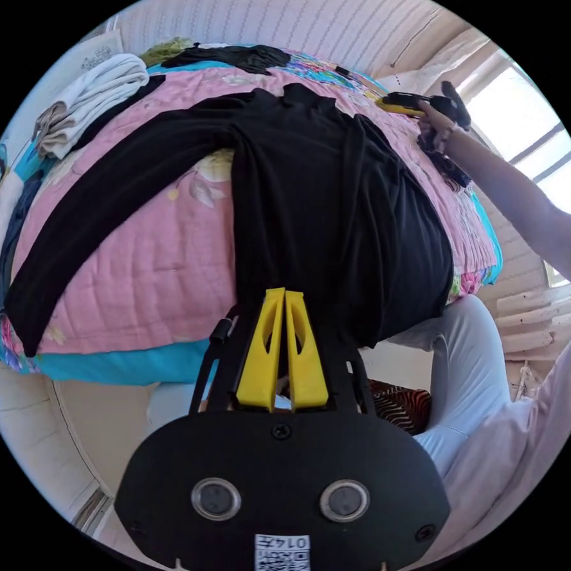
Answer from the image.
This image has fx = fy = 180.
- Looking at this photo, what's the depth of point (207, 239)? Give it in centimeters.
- About 19.5 centimeters
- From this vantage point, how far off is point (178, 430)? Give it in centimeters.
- About 4.1 centimeters
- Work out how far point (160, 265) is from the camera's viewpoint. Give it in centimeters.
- About 17.6 centimeters
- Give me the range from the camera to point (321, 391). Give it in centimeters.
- About 6.2 centimeters
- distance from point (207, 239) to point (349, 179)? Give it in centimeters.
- About 24.9 centimeters
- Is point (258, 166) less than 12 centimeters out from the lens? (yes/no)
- No
